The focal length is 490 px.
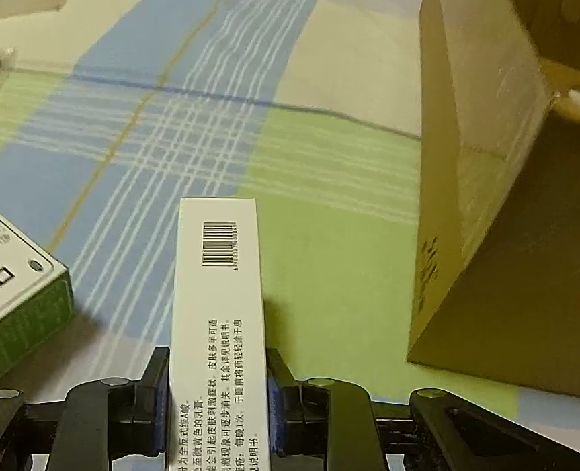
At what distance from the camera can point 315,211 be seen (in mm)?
251

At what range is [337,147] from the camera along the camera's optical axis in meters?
0.28

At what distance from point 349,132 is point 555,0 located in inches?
9.83

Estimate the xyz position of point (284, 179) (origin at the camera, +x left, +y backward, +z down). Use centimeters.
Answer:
(0.3, -26.3, -3.0)

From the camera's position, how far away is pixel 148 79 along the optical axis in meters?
0.31

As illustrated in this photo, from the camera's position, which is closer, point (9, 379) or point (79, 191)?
point (9, 379)

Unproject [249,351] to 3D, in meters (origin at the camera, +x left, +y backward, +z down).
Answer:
(0.010, -0.120, 0.028)

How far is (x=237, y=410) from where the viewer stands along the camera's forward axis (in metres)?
0.11

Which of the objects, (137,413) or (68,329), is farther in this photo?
(68,329)

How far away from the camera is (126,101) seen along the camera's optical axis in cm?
29.2

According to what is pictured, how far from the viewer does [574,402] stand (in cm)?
19.5

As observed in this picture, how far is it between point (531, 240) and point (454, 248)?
0.04 meters

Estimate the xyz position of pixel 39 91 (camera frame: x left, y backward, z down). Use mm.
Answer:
(164, -295, -98)

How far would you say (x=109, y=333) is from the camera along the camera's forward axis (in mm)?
194

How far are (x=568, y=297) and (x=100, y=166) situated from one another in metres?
0.23

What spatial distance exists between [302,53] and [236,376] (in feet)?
0.94

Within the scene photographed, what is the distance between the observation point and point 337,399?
0.09 metres

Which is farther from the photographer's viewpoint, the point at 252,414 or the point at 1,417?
the point at 252,414

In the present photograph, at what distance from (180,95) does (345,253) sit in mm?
149

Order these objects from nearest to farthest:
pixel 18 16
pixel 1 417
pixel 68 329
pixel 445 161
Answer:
pixel 1 417
pixel 68 329
pixel 445 161
pixel 18 16

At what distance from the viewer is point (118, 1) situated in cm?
38.1

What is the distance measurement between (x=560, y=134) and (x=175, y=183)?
19.0cm

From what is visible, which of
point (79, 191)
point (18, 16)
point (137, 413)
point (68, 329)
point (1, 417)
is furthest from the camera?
point (18, 16)
